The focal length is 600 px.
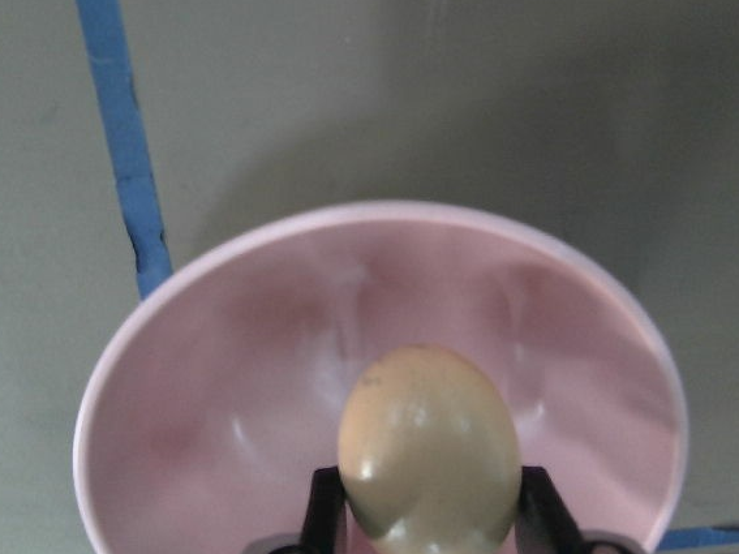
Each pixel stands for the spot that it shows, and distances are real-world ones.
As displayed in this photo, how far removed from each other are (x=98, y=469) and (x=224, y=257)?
0.057 metres

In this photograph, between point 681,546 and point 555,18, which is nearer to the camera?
point 555,18

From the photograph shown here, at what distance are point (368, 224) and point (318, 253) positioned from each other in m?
0.015

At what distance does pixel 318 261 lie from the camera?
0.161 m

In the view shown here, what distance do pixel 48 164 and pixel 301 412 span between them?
93mm

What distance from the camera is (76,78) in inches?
5.86

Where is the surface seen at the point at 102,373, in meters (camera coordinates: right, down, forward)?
(-0.060, 0.022, 0.136)

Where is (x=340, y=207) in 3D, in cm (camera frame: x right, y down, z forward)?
(-0.7, -1.8, 15.8)

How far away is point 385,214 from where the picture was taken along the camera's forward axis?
0.155m

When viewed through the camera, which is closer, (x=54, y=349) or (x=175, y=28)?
(x=175, y=28)

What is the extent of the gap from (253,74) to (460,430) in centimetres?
9.8

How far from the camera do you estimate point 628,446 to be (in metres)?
0.150

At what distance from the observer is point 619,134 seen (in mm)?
158

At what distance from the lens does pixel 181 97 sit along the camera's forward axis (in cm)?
15.1

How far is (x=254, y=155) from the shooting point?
0.512 feet

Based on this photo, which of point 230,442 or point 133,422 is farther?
point 230,442

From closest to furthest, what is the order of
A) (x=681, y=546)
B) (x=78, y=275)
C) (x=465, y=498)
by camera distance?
(x=465, y=498), (x=78, y=275), (x=681, y=546)

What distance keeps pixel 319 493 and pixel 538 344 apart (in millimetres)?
71

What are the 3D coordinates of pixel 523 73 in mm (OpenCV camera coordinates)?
(39, -51, 152)

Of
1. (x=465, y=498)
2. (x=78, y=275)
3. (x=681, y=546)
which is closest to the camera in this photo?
(x=465, y=498)

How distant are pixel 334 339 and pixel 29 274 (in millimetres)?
84

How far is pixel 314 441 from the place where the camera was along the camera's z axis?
17.6cm

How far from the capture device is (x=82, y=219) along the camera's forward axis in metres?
0.160
